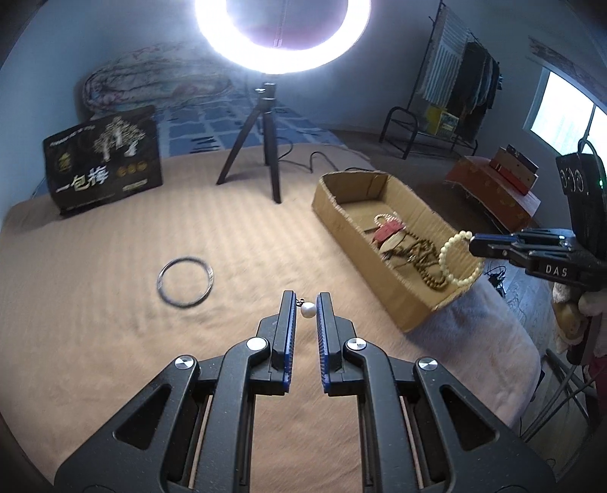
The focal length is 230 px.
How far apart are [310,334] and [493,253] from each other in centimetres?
20.1

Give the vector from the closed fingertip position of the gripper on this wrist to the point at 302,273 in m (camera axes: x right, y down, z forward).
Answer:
(-0.002, 0.009, 0.161)

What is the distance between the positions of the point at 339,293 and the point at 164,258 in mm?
229

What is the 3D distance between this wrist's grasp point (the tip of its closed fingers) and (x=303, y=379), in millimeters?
121

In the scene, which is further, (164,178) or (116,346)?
(164,178)

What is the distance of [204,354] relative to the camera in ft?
0.636

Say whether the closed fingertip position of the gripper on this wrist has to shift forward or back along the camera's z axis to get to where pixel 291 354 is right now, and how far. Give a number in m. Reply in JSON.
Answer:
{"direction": "back", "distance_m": 0.048}

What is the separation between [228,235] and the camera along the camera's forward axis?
1.035ft

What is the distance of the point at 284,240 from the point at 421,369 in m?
0.280

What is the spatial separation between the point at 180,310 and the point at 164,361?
0.205 feet

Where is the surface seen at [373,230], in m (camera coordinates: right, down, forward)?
(0.116, -0.014, 0.377)

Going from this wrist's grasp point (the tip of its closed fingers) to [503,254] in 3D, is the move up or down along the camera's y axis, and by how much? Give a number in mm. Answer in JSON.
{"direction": "up", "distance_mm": 21}

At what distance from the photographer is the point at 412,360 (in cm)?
22.7

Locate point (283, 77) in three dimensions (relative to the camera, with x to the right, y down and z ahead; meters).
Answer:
(-0.145, -1.155, 1.375)

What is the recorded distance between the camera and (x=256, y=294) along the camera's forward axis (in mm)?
258

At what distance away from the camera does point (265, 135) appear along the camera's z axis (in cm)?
35.4

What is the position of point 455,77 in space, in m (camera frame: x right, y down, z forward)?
(1.366, -1.455, 1.384)

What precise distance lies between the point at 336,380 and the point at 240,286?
8.35 inches

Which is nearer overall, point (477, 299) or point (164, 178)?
point (477, 299)

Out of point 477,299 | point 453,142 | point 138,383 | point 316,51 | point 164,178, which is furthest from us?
point 453,142

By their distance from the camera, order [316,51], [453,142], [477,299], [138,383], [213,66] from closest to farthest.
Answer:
[138,383], [316,51], [477,299], [213,66], [453,142]

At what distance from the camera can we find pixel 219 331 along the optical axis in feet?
0.710

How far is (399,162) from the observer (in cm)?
158.3

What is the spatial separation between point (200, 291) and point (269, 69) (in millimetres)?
323

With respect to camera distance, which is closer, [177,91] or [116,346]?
[116,346]

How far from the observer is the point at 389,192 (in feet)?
1.403

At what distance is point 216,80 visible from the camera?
0.808m
